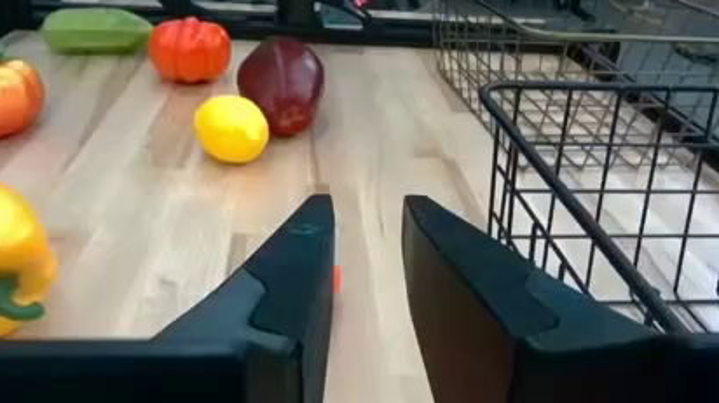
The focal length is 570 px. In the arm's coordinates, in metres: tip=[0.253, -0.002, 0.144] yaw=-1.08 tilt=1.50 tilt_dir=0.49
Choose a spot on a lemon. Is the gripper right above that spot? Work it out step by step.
Lemon: at (231, 122)
Spot straight below the gripper: below the image
Offset right in the image ≈ -0.077 m
Offset up in the image ≈ 0.296 m
Image right, in the arm's axes = (cos(yaw), sin(yaw)) = (cos(-1.08), sin(-1.08)) = (0.471, -0.882)
Image up, in the arm's axes = (-sin(yaw), cos(yaw)) = (0.882, 0.471)
Move = offset right × image right + offset up × image up = -0.077 × (0.471, -0.882) + 0.296 × (0.882, 0.471) = (0.225, 0.207) m
Goal = tip + move = (0.253, -0.002) + (0.225, 0.207) = (0.478, 0.205) m
Distance to move = √(0.225² + 0.207²) = 0.306 m
Lined up (within 0.02 m)? 0.306 ≥ 0.02, so no
